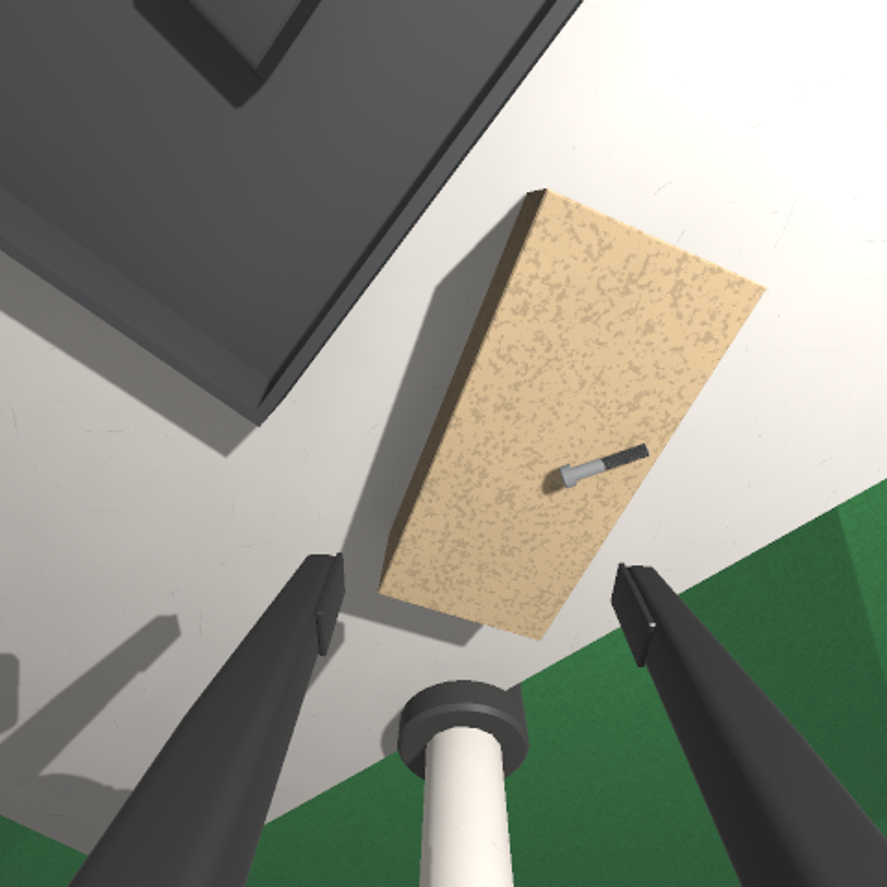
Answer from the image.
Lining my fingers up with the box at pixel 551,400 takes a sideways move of 31 mm to the right.
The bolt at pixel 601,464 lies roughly 90 mm from the fingertips.
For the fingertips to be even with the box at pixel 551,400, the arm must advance 79 mm.
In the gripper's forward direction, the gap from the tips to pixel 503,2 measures 120 mm.
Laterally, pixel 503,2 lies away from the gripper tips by 11 mm to the right.
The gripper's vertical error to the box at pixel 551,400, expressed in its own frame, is 22 mm up.
